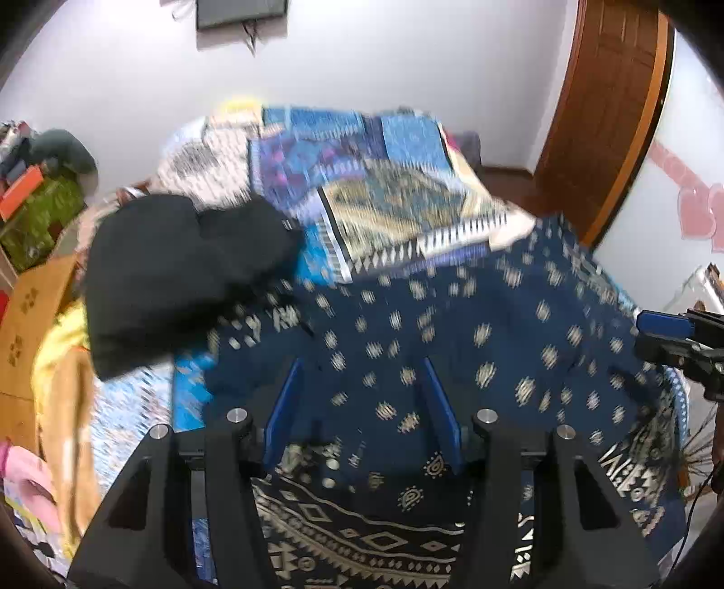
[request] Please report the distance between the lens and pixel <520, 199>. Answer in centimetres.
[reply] 161.6 cm
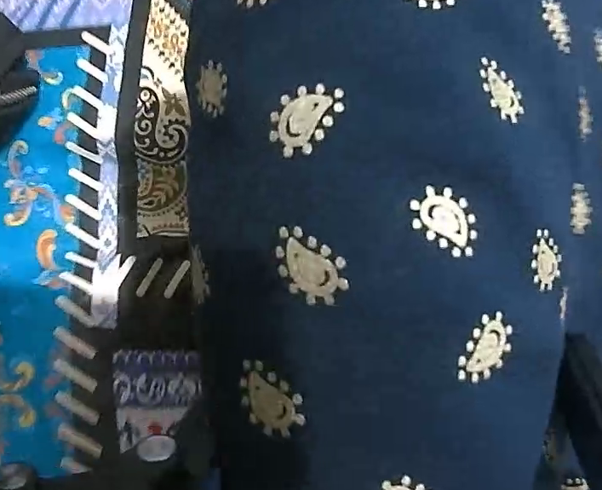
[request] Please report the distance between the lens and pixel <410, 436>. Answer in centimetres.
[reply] 7.8 cm
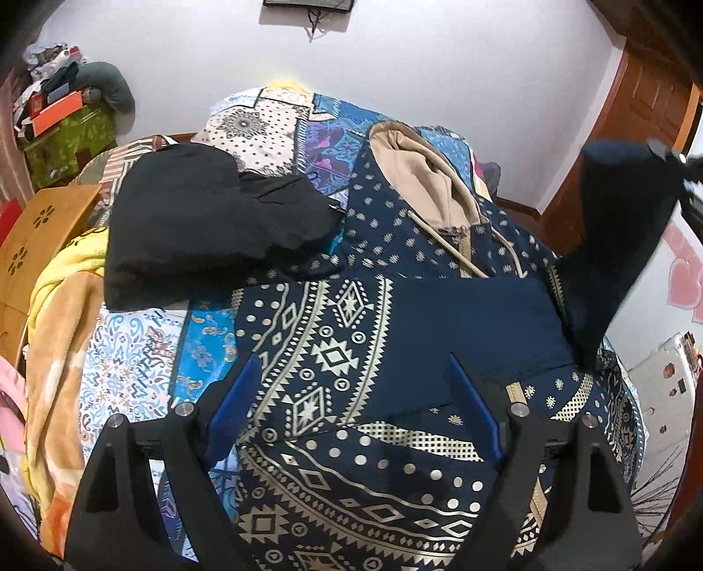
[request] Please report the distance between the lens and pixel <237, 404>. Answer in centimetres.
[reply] 8.2 cm
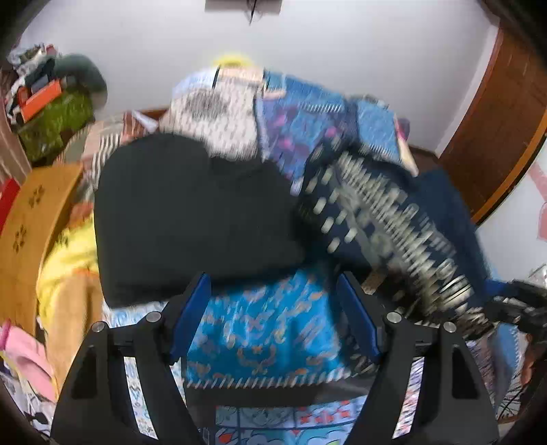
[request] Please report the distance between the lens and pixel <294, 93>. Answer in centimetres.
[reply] 52.5 cm
